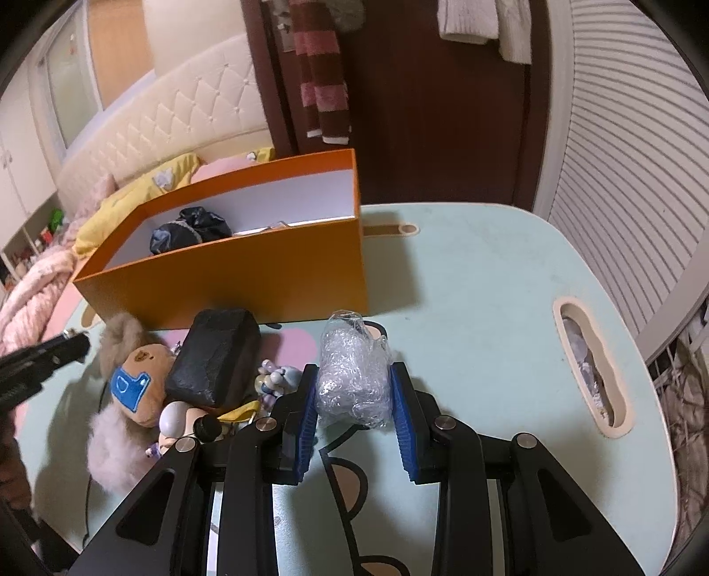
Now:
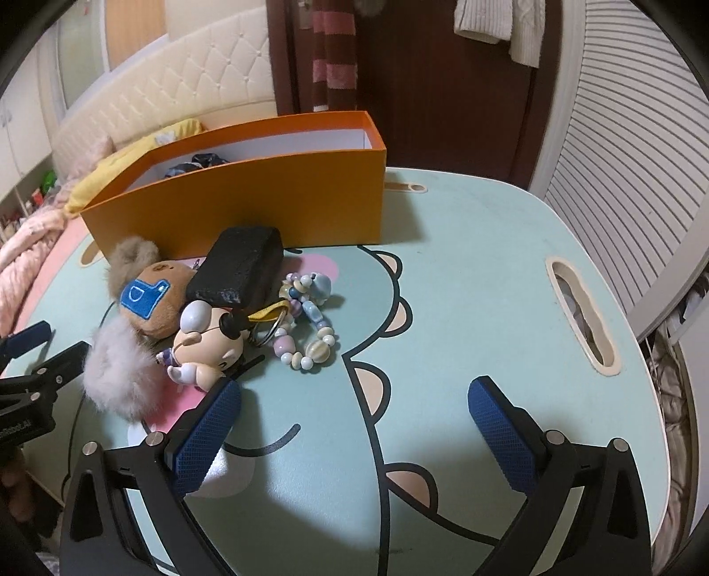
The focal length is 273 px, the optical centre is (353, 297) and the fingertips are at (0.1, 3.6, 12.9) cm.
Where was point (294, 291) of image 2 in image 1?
[266, 388]
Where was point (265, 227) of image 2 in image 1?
[238, 311]
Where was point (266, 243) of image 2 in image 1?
[236, 334]
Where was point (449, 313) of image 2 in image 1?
[443, 387]
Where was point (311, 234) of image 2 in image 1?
[291, 308]
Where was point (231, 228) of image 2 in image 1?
[205, 310]
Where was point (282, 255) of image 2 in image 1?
[259, 336]
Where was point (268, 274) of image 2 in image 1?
[245, 360]
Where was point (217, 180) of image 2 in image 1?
[194, 260]
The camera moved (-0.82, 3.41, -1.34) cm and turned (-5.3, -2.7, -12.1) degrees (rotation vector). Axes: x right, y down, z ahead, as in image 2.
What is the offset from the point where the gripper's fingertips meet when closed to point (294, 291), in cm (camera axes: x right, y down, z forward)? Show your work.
In image 1: (266, 388)
Lens distortion: too large to triangulate
Depth by eye ≈ 14.2 cm
Right of the camera = (x − centre x) × depth ÷ focal length = (294 − 353) × 14.2 ÷ 273 = -3.1 cm
Down from the camera = (y − centre y) × depth ÷ focal length = (291 − 297) × 14.2 ÷ 273 = -0.3 cm
From the fingertips = (right, down, depth) − fingertips = (-3.1, -0.3, 14.2) − (0.1, 3.6, 12.9) = (-3.2, -3.9, 1.3) cm
Is that point where the fingertips would close? no
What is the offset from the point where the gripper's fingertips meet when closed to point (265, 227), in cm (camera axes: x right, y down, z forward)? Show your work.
In image 1: (238, 311)
Lens distortion: too large to triangulate
Depth by eye ≈ 15.7 cm
Right of the camera ≈ -5.3 cm
Down from the camera ≈ -4.2 cm
From the fingertips = (right, down, depth) − fingertips = (-5.3, -4.2, 15.7) − (0.1, 3.6, 12.9) = (-5.4, -7.8, 2.8) cm
Is that point where the fingertips would close? no
